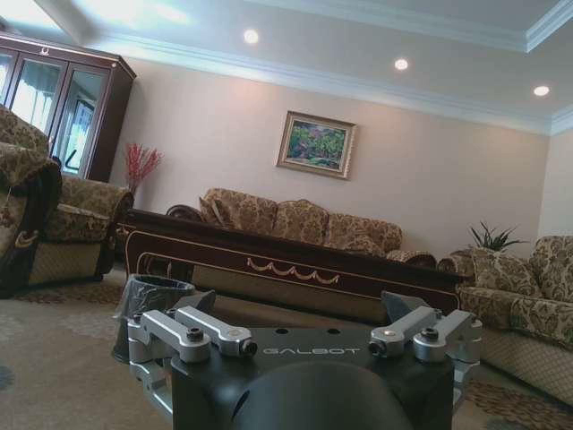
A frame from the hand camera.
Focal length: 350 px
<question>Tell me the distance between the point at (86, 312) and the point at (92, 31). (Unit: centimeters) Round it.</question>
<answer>around 377 cm</answer>
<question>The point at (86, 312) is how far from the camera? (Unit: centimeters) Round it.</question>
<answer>around 160 cm</answer>
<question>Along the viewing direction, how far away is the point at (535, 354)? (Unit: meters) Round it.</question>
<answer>around 1.70 m</answer>
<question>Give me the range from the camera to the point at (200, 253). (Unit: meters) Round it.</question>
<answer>around 1.73 m</answer>
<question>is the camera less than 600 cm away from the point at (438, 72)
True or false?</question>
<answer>true</answer>
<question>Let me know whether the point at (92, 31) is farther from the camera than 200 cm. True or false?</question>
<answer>true</answer>
